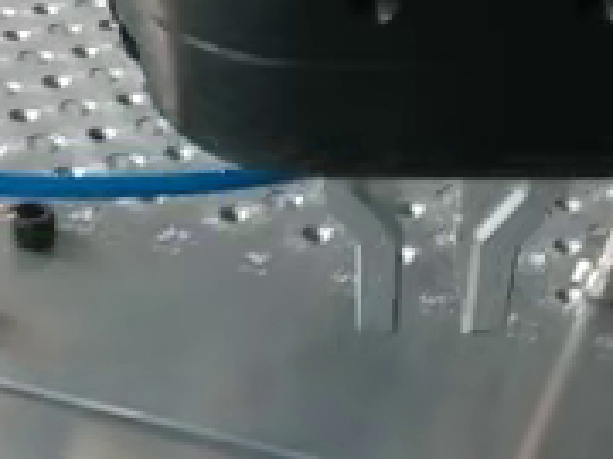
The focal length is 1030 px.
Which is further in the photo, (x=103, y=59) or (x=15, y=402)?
(x=103, y=59)

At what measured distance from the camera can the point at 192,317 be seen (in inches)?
8.28

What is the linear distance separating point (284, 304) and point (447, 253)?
0.046 metres

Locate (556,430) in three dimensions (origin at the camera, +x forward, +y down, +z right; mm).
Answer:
(198, 39, 48)

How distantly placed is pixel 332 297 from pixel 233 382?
0.035 metres

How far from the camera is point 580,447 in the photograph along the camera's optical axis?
0.196m

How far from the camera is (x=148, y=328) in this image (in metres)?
0.206

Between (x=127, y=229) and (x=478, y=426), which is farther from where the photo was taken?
(x=127, y=229)

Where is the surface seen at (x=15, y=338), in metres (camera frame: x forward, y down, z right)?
(0.198, 0.021, -0.055)

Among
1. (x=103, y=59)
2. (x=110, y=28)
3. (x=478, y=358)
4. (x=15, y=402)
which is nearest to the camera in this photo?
(x=15, y=402)

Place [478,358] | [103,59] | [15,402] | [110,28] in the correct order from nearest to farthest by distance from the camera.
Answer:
1. [15,402]
2. [478,358]
3. [103,59]
4. [110,28]

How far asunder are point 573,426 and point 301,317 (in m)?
0.059

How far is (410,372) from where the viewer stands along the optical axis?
20.6 cm

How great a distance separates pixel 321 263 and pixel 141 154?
5.7 cm

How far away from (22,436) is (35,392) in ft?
0.035

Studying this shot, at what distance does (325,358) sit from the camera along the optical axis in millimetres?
206

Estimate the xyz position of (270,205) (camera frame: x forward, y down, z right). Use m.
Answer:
(0.248, -0.006, -0.009)

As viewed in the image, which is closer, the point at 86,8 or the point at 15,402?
the point at 15,402

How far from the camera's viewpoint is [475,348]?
21.5 centimetres

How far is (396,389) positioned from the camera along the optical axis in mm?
202

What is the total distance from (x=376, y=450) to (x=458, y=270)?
0.168ft

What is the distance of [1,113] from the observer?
26.3 centimetres

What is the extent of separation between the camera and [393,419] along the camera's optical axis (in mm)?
194
